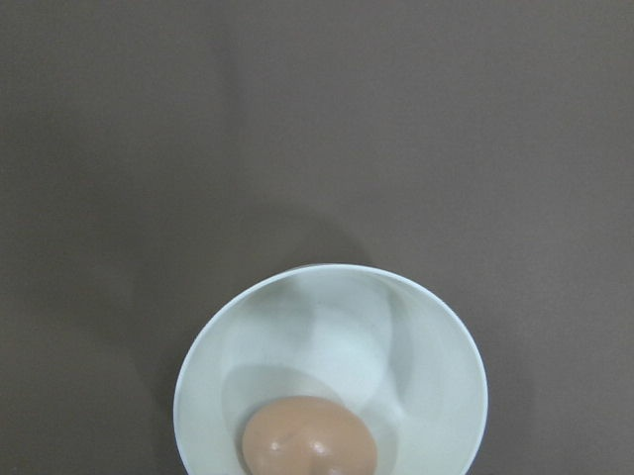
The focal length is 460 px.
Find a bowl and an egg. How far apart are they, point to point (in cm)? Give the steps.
Bowl: at (358, 336), depth ≈ 21.6 cm
Egg: at (300, 434), depth ≈ 19.3 cm
Offset across the image ≈ 4.5 cm
Depth offset = 21.6 − 19.3 = 2.3 cm
Total distance = √(offset across the image² + depth offset²) = √(4.5² + 2.3²) = 5.1 cm
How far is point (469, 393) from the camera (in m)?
0.192
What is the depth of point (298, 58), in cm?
19.2
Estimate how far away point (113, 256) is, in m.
0.201
